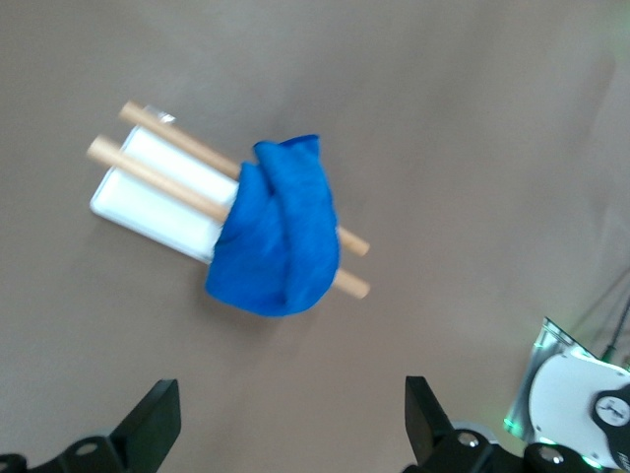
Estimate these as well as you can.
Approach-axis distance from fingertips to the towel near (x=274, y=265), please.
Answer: The along-axis distance from the fingertips to the towel near (x=274, y=265) works out to 13.7 centimetres.
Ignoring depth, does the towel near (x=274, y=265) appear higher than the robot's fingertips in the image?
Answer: Yes.
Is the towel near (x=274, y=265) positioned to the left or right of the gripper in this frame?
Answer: The towel near (x=274, y=265) lies to the gripper's left.
